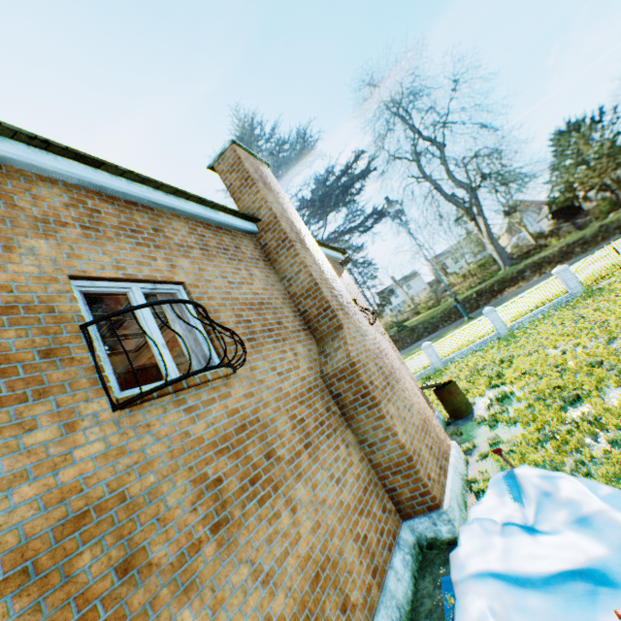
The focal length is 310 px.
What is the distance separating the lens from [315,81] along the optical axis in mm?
64125

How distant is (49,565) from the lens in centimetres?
241

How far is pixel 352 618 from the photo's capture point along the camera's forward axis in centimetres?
423

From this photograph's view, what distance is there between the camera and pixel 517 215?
6450 cm

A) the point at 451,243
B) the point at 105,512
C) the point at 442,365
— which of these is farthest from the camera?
the point at 451,243

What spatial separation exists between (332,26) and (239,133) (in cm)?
2705

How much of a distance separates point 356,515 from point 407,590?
4.39ft

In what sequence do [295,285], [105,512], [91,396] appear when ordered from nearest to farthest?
[105,512] < [91,396] < [295,285]

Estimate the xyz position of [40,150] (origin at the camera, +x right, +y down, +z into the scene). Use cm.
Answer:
(-377, -223, 433)

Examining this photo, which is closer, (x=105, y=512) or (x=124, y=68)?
(x=105, y=512)

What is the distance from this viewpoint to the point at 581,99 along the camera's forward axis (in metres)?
50.5

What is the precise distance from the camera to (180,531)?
3.23 metres

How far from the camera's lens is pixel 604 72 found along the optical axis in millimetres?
47312

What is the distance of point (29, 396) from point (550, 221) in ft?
258

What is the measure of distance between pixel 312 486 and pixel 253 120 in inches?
3125

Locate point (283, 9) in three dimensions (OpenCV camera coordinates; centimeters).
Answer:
(-480, -5416, 5581)

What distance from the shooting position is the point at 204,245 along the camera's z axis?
6559 millimetres

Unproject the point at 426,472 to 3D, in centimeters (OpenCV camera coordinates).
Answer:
(241, 336, 645)

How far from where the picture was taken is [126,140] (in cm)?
6594

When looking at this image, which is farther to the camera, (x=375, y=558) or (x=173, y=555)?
(x=375, y=558)

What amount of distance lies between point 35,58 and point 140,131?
17.6 m

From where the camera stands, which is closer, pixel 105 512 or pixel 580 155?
pixel 105 512

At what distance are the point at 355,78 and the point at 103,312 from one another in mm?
74357
